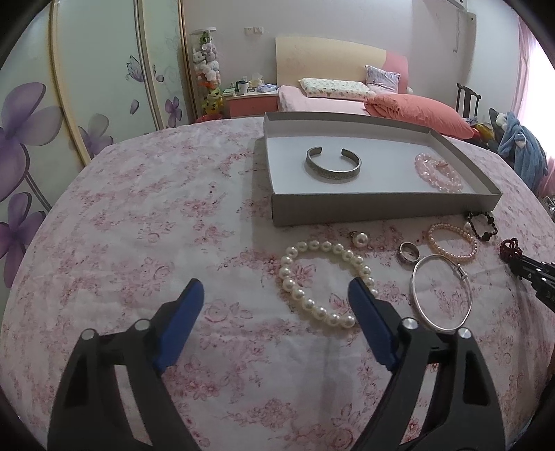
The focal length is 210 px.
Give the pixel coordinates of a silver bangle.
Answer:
[440, 293]

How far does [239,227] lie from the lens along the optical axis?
0.593 feet

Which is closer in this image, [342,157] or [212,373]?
[212,373]

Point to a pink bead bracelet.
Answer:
(438, 173)

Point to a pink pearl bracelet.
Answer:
(451, 241)

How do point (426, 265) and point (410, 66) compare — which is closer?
point (426, 265)

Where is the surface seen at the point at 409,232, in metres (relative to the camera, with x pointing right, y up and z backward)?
(0.125, -0.006, -0.172)

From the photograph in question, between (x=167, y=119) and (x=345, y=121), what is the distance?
155.4 cm

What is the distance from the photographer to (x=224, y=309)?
0.13 metres

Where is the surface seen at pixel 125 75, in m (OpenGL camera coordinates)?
(-0.857, 0.855, -0.734)

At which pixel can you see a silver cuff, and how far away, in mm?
(333, 165), 244 mm

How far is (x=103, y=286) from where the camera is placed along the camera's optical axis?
0.447 feet

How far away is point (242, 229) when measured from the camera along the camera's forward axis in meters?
0.18

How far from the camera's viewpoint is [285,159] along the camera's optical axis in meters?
0.25

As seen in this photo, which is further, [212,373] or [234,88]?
[234,88]

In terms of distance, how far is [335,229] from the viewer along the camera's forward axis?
0.583 feet

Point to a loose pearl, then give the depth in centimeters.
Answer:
(360, 239), 16.1 centimeters

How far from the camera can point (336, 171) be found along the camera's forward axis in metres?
0.22

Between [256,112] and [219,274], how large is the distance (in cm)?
192.5

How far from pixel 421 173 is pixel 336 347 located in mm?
253

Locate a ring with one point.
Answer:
[407, 253]

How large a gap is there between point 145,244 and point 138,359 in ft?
0.47

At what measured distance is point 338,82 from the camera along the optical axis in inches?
64.73
